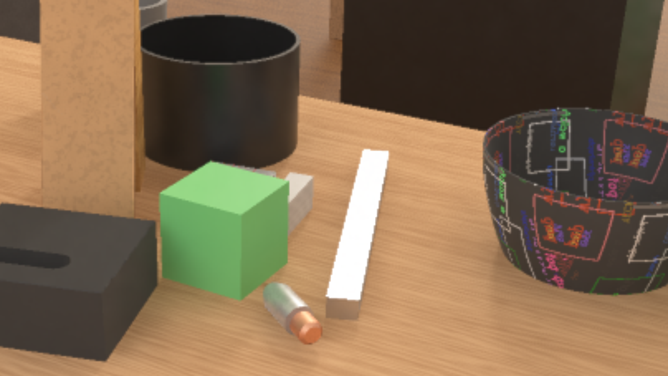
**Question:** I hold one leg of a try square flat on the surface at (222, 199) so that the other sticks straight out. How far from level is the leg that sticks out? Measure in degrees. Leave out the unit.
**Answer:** 89

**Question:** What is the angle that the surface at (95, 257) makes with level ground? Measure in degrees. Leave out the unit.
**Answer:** 0

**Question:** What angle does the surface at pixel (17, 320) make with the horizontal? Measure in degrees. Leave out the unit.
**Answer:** 90

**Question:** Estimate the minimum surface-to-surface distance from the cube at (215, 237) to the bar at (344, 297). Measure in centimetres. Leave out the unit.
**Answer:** 2.7

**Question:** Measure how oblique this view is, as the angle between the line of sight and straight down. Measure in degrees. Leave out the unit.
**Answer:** 66

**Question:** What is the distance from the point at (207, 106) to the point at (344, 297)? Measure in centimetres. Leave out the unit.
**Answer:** 19.2

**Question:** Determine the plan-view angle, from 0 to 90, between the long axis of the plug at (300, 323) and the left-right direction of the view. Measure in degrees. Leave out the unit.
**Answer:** 63

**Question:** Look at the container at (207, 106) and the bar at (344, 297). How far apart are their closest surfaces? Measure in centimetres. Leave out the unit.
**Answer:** 4.8

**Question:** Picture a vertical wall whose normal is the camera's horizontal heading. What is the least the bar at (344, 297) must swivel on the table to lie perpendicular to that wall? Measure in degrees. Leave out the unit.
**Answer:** 6

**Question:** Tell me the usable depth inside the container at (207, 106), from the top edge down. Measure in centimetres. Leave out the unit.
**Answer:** 6.2

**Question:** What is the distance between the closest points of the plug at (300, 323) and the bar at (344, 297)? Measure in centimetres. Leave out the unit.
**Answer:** 1.1

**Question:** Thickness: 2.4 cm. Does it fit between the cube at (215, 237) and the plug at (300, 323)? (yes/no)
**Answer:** No

